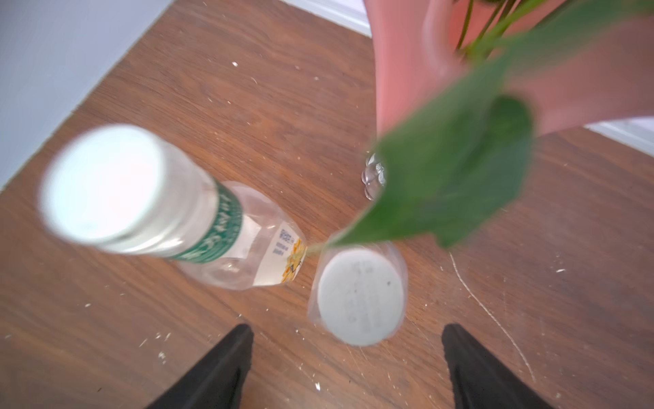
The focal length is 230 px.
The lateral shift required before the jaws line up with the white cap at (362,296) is 11 mm to the right.
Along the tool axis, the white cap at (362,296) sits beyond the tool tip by 18 mm.
